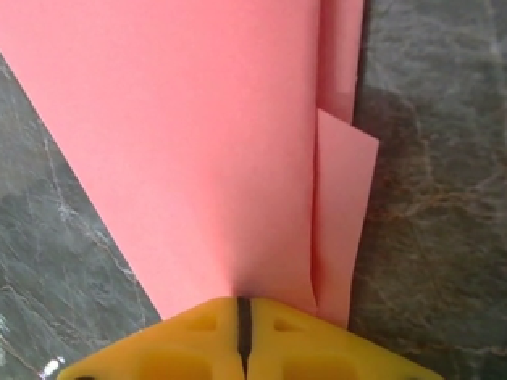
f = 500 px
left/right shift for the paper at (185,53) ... left: 11 millimetres
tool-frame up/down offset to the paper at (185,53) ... up: 50 millimetres
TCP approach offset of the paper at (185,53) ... 9 millimetres
